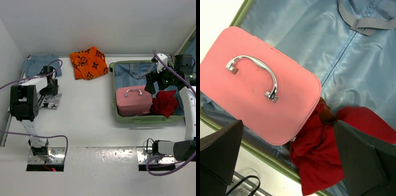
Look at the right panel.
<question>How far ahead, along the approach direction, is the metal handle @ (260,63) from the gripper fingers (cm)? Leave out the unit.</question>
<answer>11.4</answer>
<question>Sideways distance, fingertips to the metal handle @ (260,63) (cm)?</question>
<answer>4.2 to the left</answer>
